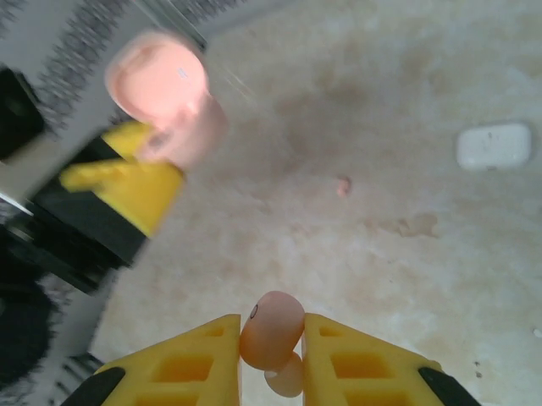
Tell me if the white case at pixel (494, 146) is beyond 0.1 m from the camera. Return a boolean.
true
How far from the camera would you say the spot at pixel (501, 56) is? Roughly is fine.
about 0.35 m
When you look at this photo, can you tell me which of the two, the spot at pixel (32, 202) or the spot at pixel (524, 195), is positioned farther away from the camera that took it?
the spot at pixel (524, 195)
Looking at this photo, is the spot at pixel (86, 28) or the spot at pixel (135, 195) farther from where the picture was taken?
the spot at pixel (86, 28)
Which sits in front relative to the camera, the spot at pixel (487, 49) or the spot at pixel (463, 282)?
the spot at pixel (463, 282)
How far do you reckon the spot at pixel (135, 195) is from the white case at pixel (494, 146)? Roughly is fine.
about 0.31 m
